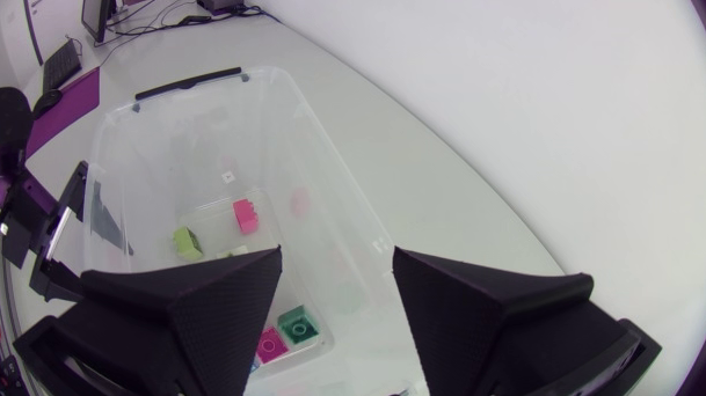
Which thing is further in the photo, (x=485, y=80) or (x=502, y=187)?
(x=502, y=187)

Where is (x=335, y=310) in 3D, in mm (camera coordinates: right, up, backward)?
(-19, -133, -290)

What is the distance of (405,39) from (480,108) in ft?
0.649

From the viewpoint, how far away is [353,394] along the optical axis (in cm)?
23.9

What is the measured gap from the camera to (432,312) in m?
0.081

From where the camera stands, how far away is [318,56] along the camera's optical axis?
1.891 feet

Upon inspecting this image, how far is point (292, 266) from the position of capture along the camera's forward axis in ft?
1.001

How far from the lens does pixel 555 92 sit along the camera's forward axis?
294 millimetres

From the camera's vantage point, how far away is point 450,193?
1.410 ft

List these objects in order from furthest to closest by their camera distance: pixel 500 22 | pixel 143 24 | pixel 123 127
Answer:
pixel 143 24 > pixel 500 22 > pixel 123 127

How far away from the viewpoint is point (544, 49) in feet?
0.889

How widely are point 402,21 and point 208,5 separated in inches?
28.33

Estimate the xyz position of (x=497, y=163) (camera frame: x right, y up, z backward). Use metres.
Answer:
(0.275, 0.061, -0.443)

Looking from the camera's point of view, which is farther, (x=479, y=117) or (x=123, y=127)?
(x=479, y=117)

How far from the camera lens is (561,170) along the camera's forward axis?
0.347m

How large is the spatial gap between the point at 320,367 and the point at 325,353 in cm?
1.8

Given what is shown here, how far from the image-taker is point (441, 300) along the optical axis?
7.6 cm

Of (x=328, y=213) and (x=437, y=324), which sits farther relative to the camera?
(x=328, y=213)

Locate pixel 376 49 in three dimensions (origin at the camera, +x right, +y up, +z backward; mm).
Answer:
(53, 322, -506)

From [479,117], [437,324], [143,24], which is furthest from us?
[143,24]

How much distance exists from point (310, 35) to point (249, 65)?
21.8cm

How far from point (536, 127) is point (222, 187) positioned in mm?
486

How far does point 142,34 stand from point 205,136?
30.40 inches
